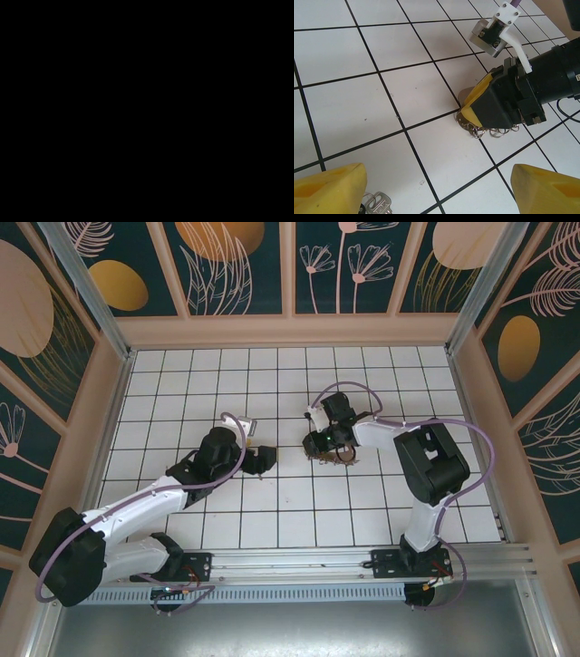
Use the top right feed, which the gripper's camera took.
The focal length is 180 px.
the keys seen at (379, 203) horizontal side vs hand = left
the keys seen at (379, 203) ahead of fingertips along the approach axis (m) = 0.055
